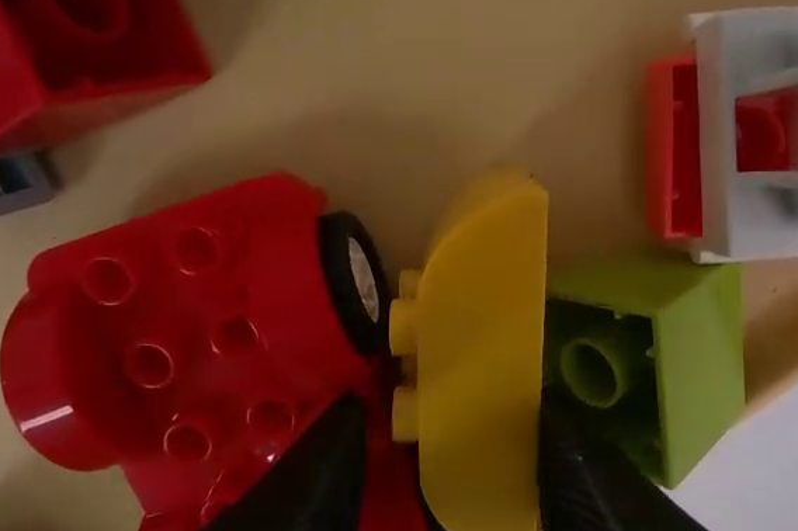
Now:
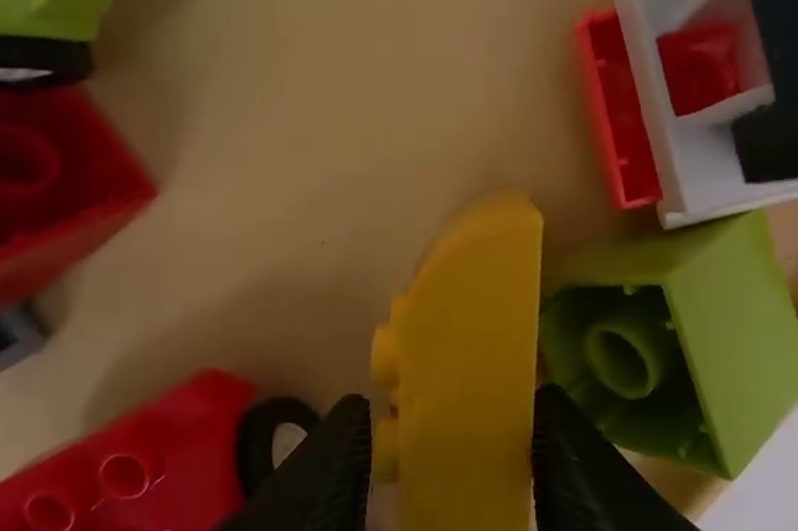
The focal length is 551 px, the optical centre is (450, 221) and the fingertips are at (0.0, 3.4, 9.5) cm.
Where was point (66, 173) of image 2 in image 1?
[132, 33]
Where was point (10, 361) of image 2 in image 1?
[18, 206]
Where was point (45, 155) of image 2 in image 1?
[118, 8]
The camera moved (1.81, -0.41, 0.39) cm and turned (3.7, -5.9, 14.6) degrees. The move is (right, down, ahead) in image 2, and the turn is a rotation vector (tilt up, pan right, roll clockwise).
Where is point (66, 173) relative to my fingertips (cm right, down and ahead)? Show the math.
Same point in image 1: (132, 33)
Lens distortion: small
Corrected for the turn = (132, 33) rotated by (-3.7, 5.9, -14.6) degrees = (178, 153)
Parallax in x = 178 − 66 = 112 px
Pixels from centre = 178 − 450 = -272 px
Depth = (focal length × move right − pixels from centre × move ahead) / parallax = (551 × 1.81 − (-272) × 0.39) / 112 = (997.31 − (-106.08)) / 112 = 1103.39 / 112 = 9.9 cm
Right of the camera = (x − centre x) × depth / focal length = (66 − 450) × 9.9 / 551 = -6.9 cm
Down from the camera = (y − centre y) × depth / focal length = (173 − 221) × 9.9 / 551 = -0.9 cm
From the fingertips = (right, down, depth) − fingertips = (-6.9, -0.9, 9.9) − (0.0, 3.4, 9.5) = (-6.9, -4.3, 0.4) cm
Between the fingers? no
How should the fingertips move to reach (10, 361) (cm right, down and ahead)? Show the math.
Same point in image 1: (18, 206)
Lens distortion: small
Corrected for the turn = (18, 206) rotated by (-3.7, 5.9, -14.6) degrees = (114, 337)
Parallax in x = 114 − 10 = 104 px
Pixels from centre = 114 − 450 = -336 px
Depth = (focal length × move right − pixels from centre × move ahead) / parallax = (551 × 1.81 − (-336) × 0.39) / 104 = (997.31 − (-131.04)) / 104 = 1128.35 / 104 = 10.8 cm
Right of the camera = (x − centre x) × depth / focal length = (10 − 450) × 10.8 / 551 = -8.6 cm
Down from the camera = (y − centre y) × depth / focal length = (361 − 221) × 10.8 / 551 = 2.7 cm
From the fingertips = (right, down, depth) − fingertips = (-8.6, 2.7, 10.8) − (0.0, 3.4, 9.5) = (-8.6, -0.7, 1.3) cm
Between the fingers? no
